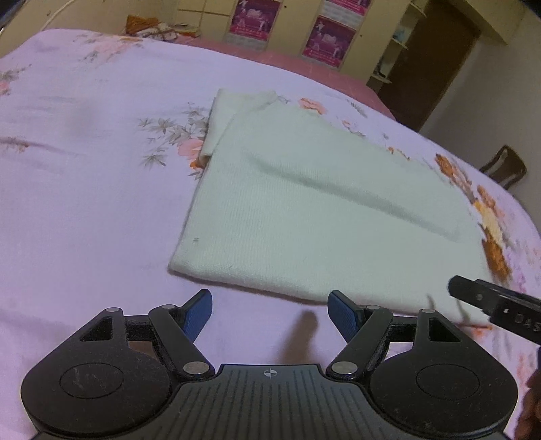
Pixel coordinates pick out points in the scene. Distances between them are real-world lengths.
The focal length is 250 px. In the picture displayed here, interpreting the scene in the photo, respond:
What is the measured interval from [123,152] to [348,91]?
5.339 feet

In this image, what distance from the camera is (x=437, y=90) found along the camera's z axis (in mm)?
2397

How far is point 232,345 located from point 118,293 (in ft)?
0.253

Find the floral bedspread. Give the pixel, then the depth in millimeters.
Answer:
(85, 186), 165 millimeters

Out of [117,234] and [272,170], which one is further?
[272,170]

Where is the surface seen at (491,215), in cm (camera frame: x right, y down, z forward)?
(50.1, -4.5, 42.0)

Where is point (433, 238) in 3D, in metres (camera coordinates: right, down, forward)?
(0.198, 0.004, 0.268)

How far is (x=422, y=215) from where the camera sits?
0.275 meters

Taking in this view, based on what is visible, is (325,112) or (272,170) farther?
(325,112)

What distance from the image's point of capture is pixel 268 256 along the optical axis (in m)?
0.182

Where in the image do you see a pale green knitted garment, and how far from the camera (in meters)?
(304, 210), 0.222 meters

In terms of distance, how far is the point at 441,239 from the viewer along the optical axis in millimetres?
271

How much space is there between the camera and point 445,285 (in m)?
0.228

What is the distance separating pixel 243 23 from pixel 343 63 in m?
1.049

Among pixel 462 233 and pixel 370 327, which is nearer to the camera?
pixel 370 327

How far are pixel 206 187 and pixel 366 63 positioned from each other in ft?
8.676

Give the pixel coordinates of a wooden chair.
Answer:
(504, 169)

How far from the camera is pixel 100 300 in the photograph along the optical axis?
125mm

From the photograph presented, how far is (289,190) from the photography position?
0.762 feet

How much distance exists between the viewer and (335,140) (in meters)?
0.319
